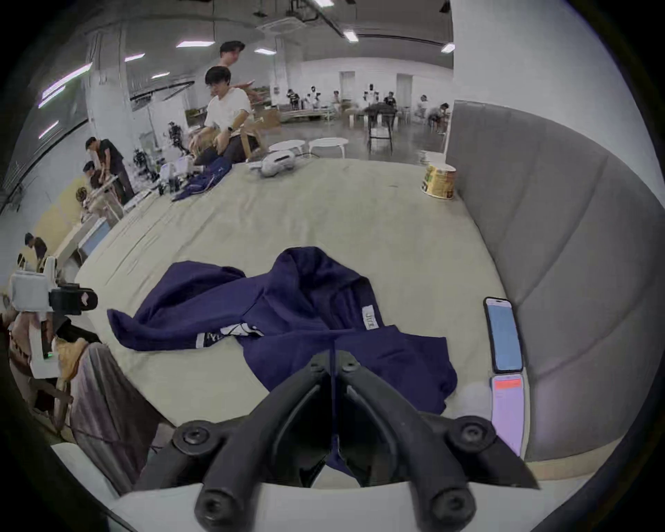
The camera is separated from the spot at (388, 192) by 635 millimeters.
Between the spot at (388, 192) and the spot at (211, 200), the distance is 697 millimeters.
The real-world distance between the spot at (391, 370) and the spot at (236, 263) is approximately 393 millimeters.
